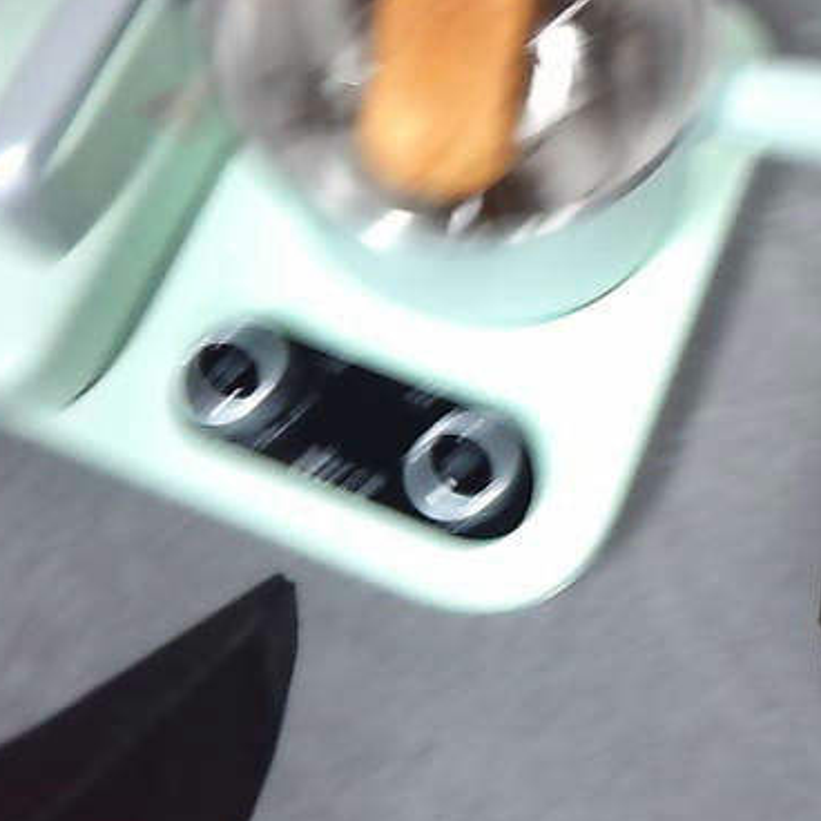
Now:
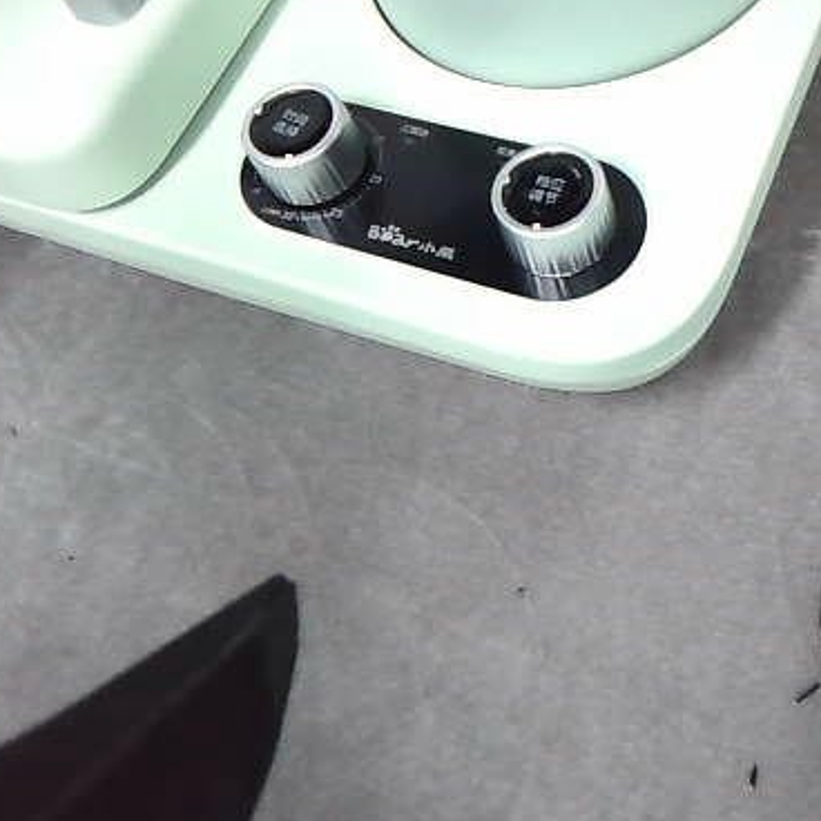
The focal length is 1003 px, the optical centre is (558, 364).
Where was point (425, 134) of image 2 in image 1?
[340, 370]
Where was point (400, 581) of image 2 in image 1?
[317, 737]
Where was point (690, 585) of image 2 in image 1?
[557, 750]
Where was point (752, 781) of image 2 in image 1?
out of view
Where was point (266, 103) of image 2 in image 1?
[206, 347]
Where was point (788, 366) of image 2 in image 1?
[647, 559]
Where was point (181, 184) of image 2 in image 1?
[122, 387]
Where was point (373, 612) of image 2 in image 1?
[294, 764]
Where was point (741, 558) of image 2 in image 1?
[598, 729]
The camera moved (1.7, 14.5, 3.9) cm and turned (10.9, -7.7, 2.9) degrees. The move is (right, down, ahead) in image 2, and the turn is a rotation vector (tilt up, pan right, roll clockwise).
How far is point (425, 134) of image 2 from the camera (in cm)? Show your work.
In image 1: (340, 370)
Lens distortion: small
Without the rotation = (340, 370) rotated by (-10.9, 7.7, -2.9) degrees = (481, 569)
Shift in y = 569 - 134 = 435 px
Pixels from centre = 569 - 364 = 205 px
Depth = (focal length · move down - pixels from centre · move ahead) / shift = (1003 · 14.5 - 205 · 3.9) / 435 = (14543.5 - 799.5) / 435 = 13744 / 435 = 31.6 cm
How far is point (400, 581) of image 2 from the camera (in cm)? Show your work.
In image 1: (317, 737)
Lens distortion: small
Without the rotation = (317, 737) rotated by (-10.9, 7.7, -2.9) degrees = (466, 972)
Shift in y = 972 - 581 = 391 px
Pixels from centre = 972 - 364 = 608 px
Depth = (focal length · move down - pixels from centre · move ahead) / shift = (1003 · 14.5 - 608 · 3.9) / 391 = (14543.5 - 2371.2) / 391 = 12172.3 / 391 = 31.1 cm
